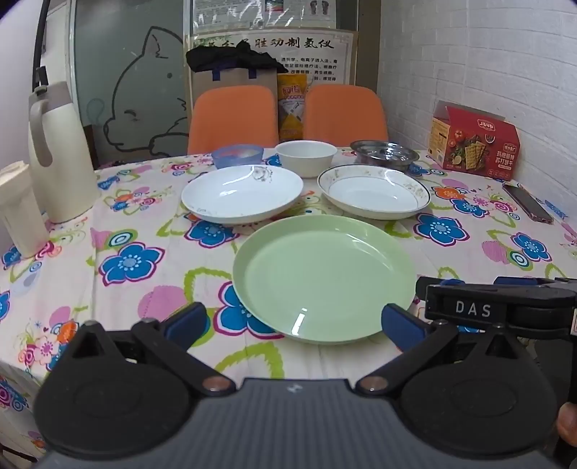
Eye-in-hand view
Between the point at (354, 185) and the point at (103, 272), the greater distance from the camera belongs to the point at (354, 185).
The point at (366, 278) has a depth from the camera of twenty-six centimetres.
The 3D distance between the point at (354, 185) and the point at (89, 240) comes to forty-two centimetres.
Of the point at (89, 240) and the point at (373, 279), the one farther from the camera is the point at (89, 240).
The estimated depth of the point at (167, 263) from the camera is twenty-seven centimetres.
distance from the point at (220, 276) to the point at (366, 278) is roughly fifteen centimetres
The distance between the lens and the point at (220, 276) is twenty-six centimetres.
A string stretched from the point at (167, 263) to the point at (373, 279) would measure twenty-two centimetres.
